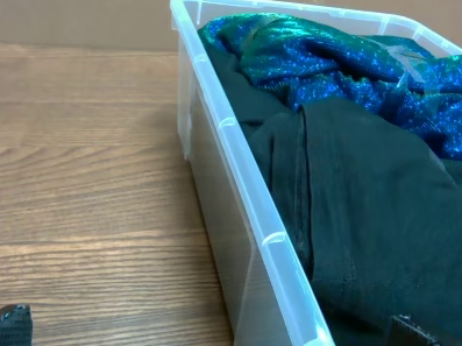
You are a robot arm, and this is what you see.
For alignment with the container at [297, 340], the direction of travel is right.
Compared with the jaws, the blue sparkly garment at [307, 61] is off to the right.
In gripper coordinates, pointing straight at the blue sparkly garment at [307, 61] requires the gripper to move up.
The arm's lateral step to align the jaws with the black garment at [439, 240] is 95 mm to the right.
